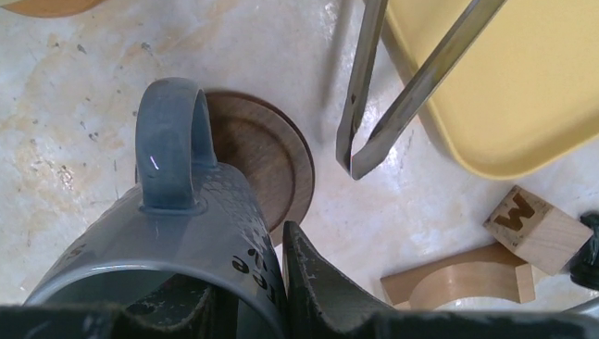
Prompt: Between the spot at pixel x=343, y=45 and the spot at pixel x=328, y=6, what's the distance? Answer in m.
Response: About 0.019m

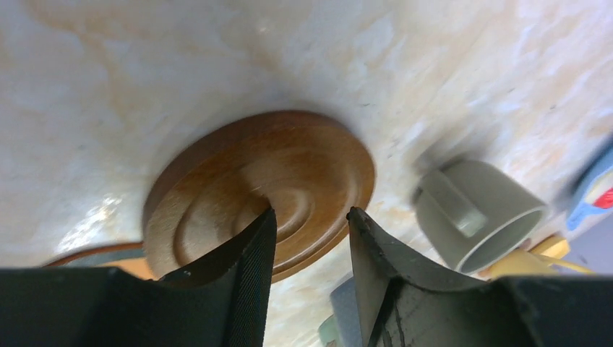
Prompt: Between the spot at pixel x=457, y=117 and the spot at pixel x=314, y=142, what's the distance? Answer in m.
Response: About 0.093m

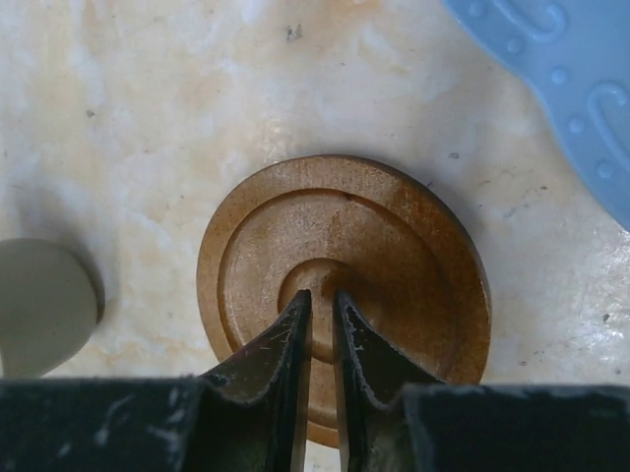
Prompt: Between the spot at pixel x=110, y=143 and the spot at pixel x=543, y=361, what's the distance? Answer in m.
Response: About 0.186m

